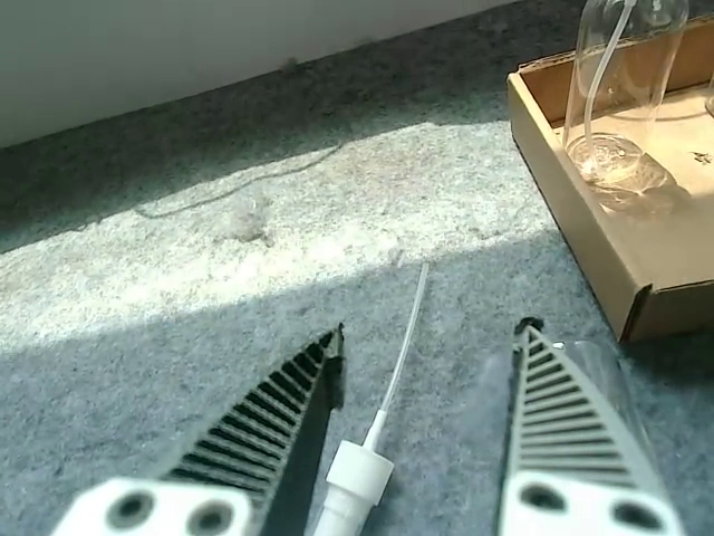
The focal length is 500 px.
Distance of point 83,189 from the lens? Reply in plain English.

It's roughly 369 millimeters from the lens.

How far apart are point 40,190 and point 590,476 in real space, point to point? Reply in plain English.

The distance is about 418 millimeters.

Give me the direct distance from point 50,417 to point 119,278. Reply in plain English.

Around 85 millimeters, point to point.

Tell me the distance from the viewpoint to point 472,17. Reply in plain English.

That's 388 millimeters.

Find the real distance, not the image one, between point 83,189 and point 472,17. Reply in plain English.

319 millimeters or so.

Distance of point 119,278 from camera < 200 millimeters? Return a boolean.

false

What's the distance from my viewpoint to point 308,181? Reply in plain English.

319 millimeters, roughly.

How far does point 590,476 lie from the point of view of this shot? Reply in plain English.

Point 590,476 sits about 80 millimeters away.

